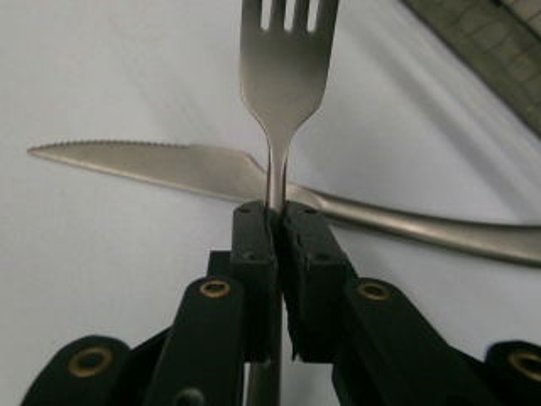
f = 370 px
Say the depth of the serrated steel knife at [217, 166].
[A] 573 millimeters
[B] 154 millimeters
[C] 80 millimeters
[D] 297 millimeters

B

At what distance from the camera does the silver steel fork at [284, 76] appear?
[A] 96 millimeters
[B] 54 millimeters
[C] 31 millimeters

A

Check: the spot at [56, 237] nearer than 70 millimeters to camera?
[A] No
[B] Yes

A

